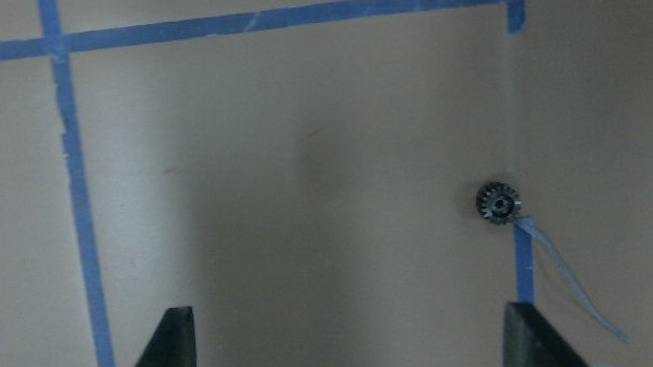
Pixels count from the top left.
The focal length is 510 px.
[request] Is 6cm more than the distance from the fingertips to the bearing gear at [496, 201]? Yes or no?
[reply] No.
